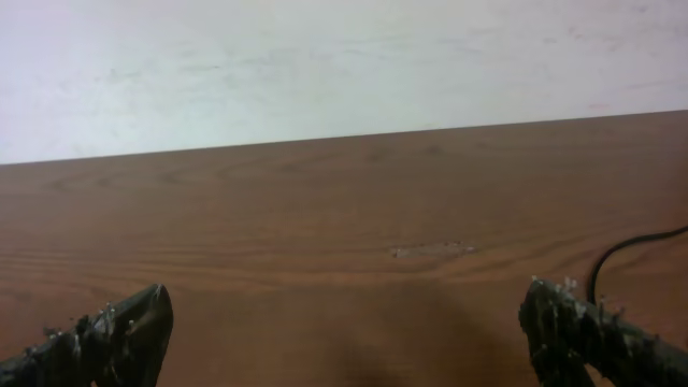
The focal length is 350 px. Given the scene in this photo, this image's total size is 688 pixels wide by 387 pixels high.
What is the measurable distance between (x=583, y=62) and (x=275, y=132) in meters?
0.50

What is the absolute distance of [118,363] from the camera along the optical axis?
7.5cm

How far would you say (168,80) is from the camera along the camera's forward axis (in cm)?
56.7

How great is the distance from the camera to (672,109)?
56.7cm

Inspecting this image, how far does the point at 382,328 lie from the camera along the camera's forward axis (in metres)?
0.28

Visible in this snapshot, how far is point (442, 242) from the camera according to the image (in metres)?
0.36

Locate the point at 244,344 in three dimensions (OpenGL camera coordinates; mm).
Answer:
(-78, -124, -283)

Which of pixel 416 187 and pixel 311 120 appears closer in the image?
pixel 416 187

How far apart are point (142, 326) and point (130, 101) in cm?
62.5

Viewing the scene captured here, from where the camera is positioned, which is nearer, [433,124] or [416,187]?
[416,187]

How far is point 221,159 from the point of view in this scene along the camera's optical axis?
58.9 centimetres

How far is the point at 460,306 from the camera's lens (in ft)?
0.96

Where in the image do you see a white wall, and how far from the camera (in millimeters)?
(323,65), 546 millimeters

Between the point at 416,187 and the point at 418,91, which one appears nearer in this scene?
the point at 416,187

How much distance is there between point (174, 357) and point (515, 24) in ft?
1.94

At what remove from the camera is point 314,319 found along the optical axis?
297mm

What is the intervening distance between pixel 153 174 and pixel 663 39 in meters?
0.81

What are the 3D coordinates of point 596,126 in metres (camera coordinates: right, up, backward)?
(0.407, 0.105, -0.551)
